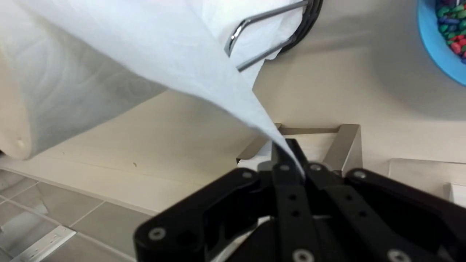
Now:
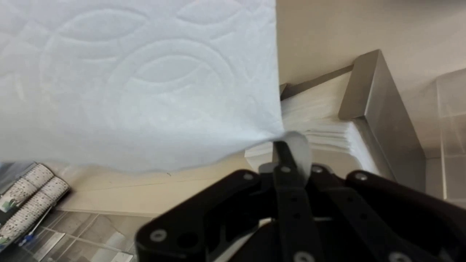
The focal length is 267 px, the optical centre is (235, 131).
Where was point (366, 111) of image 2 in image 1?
[343, 167]
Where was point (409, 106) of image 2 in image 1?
hidden
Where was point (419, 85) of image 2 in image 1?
[378, 160]
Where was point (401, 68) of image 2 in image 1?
[369, 143]
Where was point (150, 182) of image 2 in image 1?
[108, 166]
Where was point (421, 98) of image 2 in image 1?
[376, 169]
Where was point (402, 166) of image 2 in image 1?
hidden
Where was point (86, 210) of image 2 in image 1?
[23, 174]
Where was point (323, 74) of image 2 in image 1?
[312, 127]
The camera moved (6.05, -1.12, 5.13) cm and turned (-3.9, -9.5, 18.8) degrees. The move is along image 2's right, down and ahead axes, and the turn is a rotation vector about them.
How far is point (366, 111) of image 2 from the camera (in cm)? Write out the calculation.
Same point in image 1: (343, 167)
Lens distortion: small
With the camera's turn undone = (343, 167) rotated by (3.9, 9.5, -18.8) degrees = (401, 104)
Shift in x = 401 - 366 = 35 px
Pixels from centre = 401 - 235 = 166 px
Depth = (focal length * move right - pixels from centre * move ahead) / shift = (267 * 6.05 - 166 * 5.13) / 35 = (1615.35 - 851.58) / 35 = 763.77 / 35 = 21.8 cm
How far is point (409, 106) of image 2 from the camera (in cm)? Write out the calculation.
Same point in image 1: hidden, so can't triangulate
Estimated depth ≈ 30.3 cm
